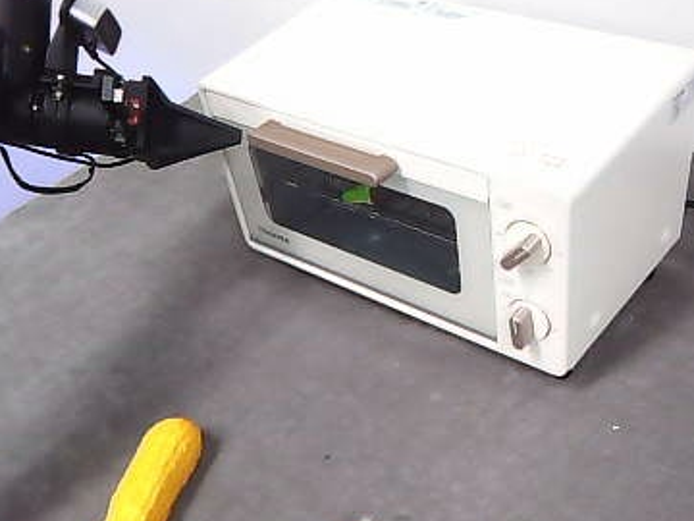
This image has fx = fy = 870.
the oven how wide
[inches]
Around 10.4 in
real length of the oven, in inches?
Around 15.0 in
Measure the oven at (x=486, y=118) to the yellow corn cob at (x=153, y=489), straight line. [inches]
Around 14.6 in
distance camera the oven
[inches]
Around 25.1 in
